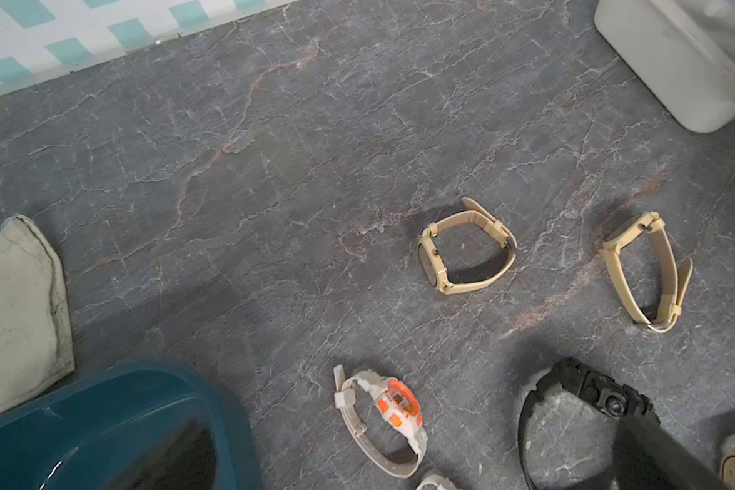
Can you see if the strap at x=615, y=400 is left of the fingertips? No
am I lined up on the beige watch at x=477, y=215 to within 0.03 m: No
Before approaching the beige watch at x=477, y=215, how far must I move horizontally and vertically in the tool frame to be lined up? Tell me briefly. The gripper should go 0.051 m right and 0.053 m down.
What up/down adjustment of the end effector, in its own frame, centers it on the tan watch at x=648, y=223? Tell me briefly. The gripper should go 0.045 m down.
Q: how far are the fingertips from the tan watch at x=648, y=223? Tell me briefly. Around 0.243 m, I'd say.
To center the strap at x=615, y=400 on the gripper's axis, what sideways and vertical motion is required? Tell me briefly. You'd move 0.110 m right and 0.096 m down.
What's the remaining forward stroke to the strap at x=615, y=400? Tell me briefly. 0.092 m forward.
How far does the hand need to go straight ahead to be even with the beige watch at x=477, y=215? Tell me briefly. Looks like 0.205 m.
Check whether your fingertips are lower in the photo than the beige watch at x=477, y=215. Yes.
